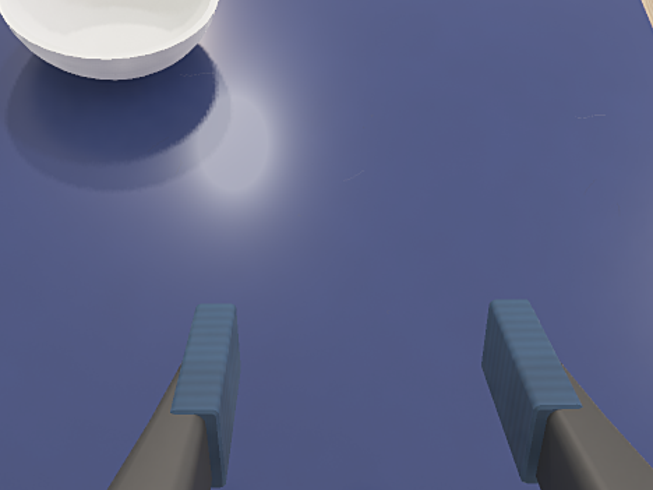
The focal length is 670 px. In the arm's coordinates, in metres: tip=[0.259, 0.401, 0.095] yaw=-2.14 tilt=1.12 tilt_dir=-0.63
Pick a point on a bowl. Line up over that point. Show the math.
Bowl: pixel (109, 0)
Where the gripper would land if lowered vertically: (318, 450)
Error right in the image ≈ -0.092 m
Error up in the image ≈ 0.198 m
Image right, in the arm's axes = (cos(yaw), sin(yaw)) = (cos(-2.14), sin(-2.14)) = (-0.539, -0.842)
Image up, in the arm's axes = (-sin(yaw), cos(yaw)) = (0.842, -0.539)
Move = error right × image right + error up × image up = -0.092 × (-0.539, -0.842) + 0.198 × (0.842, -0.539) = (0.216, -0.029) m
Goal = tip + move = (0.259, 0.401) + (0.216, -0.029) = (0.475, 0.372) m
Distance to move = √(0.216² + (-0.029)²) = 0.218 m
Lined up to begin with (within 0.02 m)? 0.218 ≥ 0.02, so no
